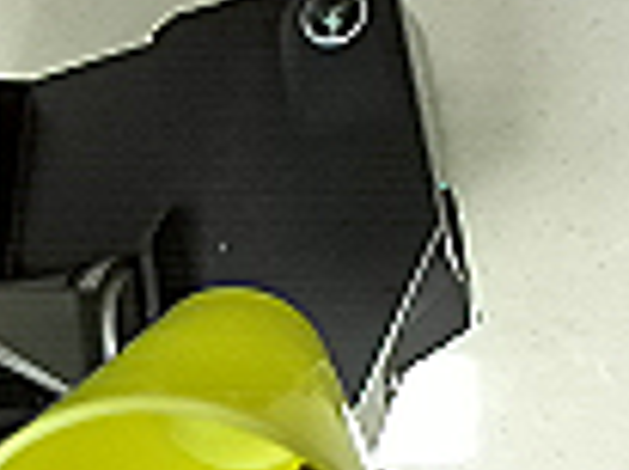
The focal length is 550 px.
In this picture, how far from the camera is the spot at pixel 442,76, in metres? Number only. 0.73
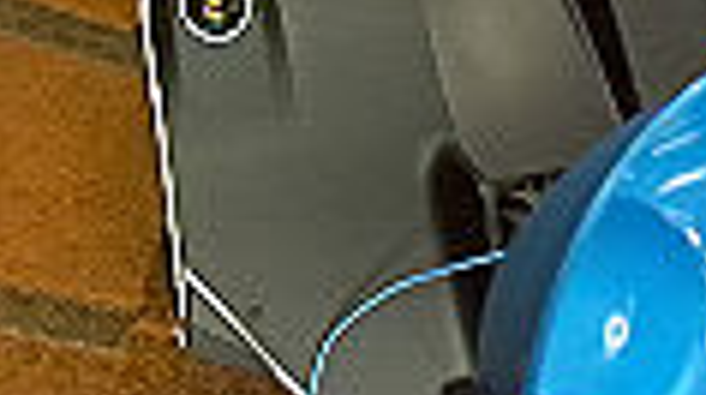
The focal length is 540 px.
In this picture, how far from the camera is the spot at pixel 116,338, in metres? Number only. 0.68
